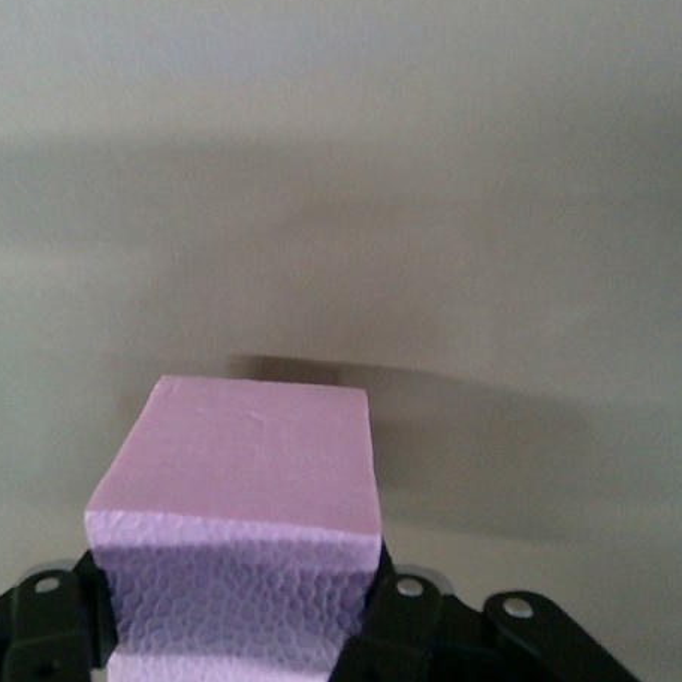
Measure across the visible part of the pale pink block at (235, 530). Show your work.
Real span ≈ 5.9 cm
Endpoints: (87, 530), (380, 530)
Span in pixels = 380 − 87 = 293 px
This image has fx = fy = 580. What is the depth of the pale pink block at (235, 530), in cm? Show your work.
Depth = focal length × real span ÷ span in pixels = 580 × 5.9 ÷ 293 = 11.7 cm
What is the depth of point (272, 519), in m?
0.117
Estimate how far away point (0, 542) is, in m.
0.268
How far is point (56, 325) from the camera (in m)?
0.204
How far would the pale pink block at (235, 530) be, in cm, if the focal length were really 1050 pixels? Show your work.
Depth = focal length × real span ÷ span in pixels = 1050 × 5.9 ÷ 293 = 21.1 cm
